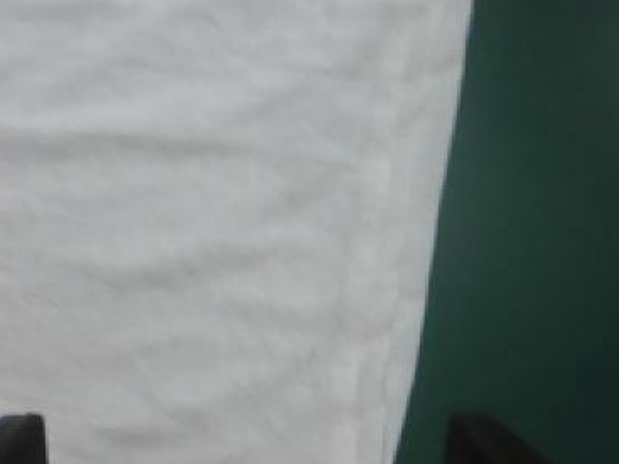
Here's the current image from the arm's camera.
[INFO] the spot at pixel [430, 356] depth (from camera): 31 centimeters
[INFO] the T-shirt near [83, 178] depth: 28 centimeters
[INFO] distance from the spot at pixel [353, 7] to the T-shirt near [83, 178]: 11 centimeters
